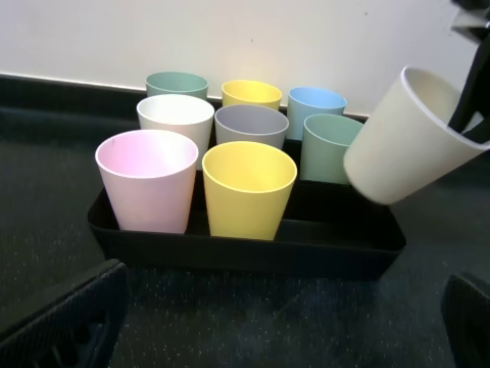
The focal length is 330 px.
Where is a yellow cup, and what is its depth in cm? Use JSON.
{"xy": [249, 169], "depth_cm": 30.7}
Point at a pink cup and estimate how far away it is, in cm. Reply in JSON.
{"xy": [145, 157], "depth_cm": 29.0}
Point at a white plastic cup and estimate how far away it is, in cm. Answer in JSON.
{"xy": [175, 112], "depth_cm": 37.1}
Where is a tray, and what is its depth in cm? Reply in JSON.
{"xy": [324, 236], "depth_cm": 34.1}
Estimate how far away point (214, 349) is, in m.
0.227
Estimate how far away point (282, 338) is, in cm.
24.0
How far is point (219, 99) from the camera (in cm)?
50.1
